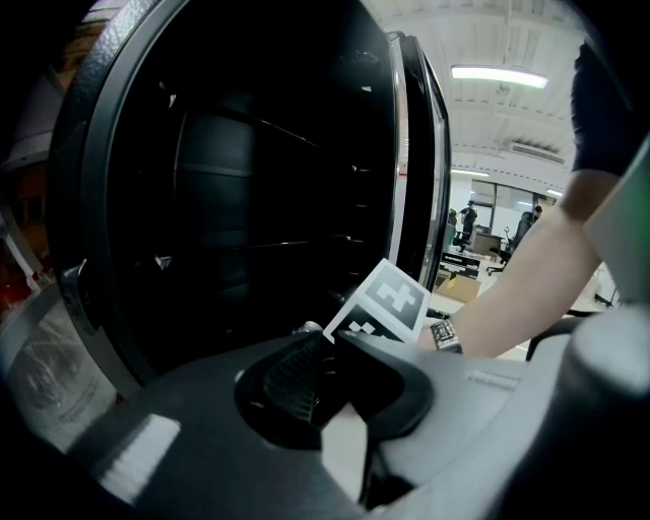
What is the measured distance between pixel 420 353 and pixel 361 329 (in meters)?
0.067

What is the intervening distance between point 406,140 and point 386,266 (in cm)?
24.1

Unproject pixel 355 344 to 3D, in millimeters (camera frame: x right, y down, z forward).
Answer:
(17, 48, 79)

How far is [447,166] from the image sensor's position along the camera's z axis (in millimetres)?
414

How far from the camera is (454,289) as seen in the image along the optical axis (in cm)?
107.5

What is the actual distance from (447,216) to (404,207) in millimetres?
372

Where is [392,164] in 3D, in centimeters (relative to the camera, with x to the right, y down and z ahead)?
(11.6, -16.8, 23.3)

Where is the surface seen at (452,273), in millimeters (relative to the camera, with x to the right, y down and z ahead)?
(1059, 123, 1082)

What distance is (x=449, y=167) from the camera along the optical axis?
1.362 feet

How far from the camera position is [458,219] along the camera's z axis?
9.570 ft

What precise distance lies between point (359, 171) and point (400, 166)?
0.078 m

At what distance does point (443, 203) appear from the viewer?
0.449 meters

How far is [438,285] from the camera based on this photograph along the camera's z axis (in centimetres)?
117.0

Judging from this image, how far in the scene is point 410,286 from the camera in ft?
0.468

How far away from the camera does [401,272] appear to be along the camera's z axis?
0.154 meters

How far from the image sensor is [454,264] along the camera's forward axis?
1.066m
